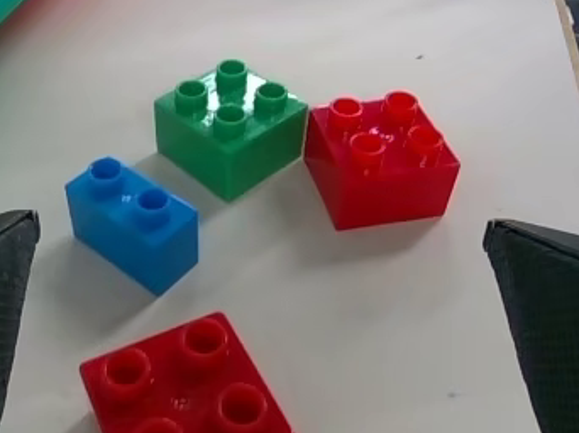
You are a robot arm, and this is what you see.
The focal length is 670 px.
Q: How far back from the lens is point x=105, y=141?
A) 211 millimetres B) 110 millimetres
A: A)
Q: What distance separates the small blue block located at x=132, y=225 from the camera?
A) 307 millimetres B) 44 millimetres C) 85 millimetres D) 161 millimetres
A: D)
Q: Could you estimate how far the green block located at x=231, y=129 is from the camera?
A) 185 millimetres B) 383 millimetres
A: A)
